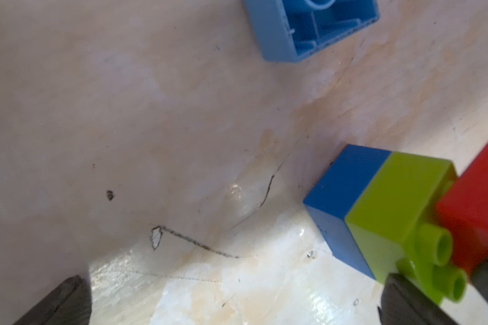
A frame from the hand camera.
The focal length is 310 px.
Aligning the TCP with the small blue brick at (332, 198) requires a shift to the right.
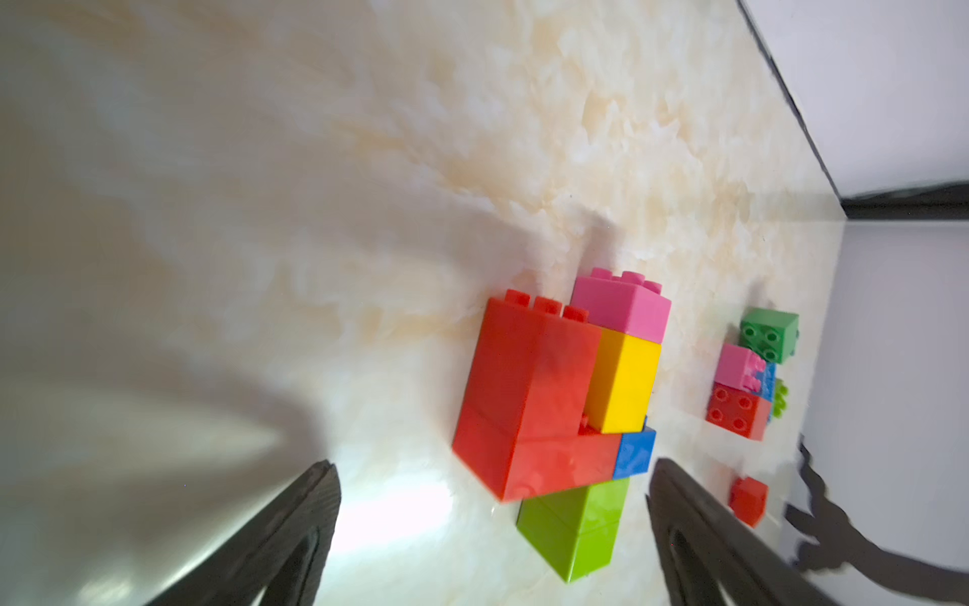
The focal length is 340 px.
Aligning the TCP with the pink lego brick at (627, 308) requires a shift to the right.
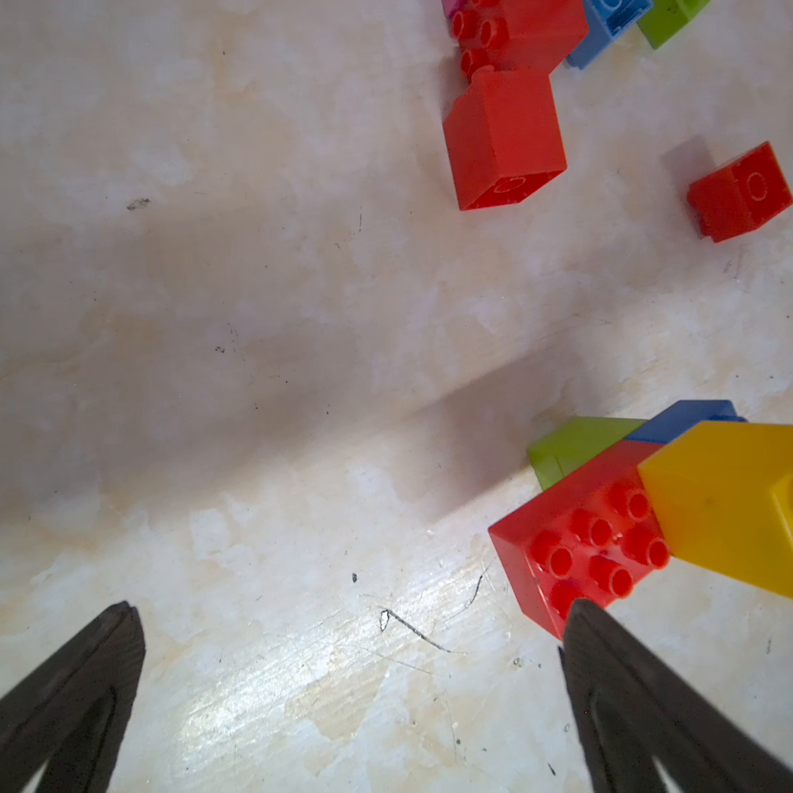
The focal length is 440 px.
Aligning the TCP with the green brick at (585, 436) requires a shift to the right.
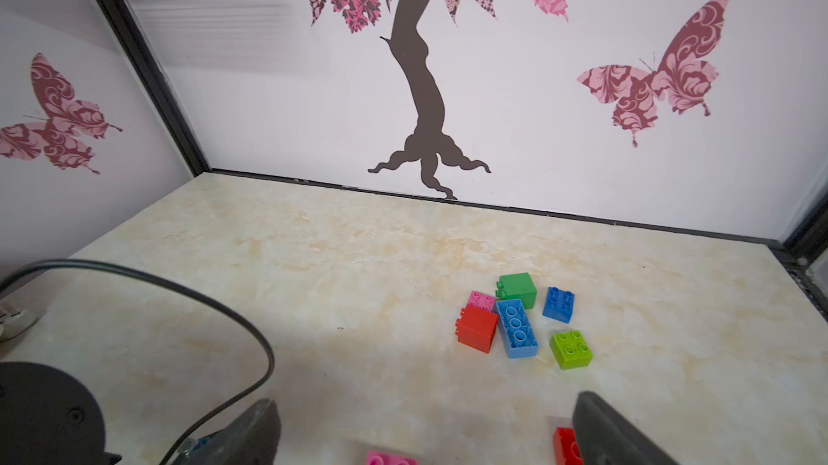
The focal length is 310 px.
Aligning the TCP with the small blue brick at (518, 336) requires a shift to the right.
